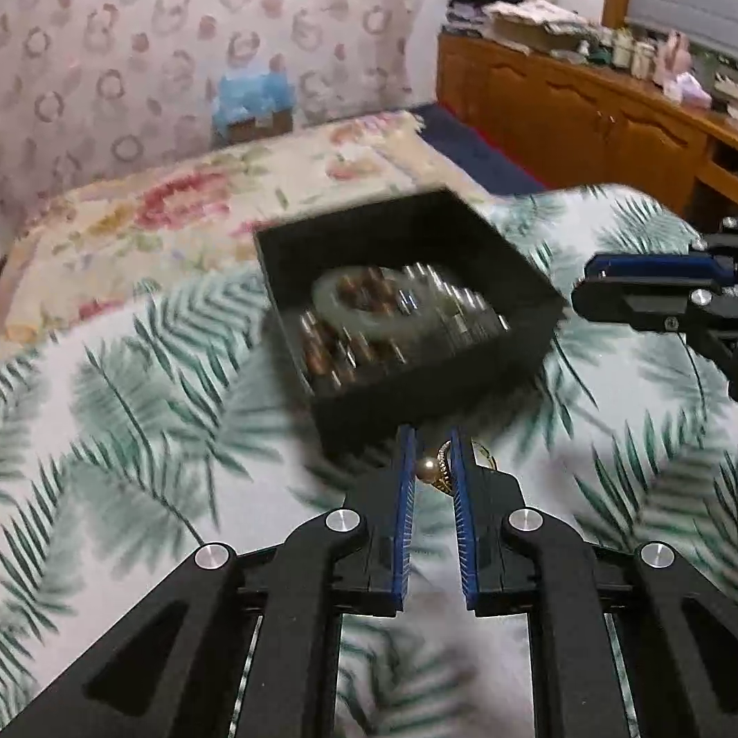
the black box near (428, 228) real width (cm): 14.4
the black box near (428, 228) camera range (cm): 27.7
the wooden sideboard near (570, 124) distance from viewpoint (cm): 141.5
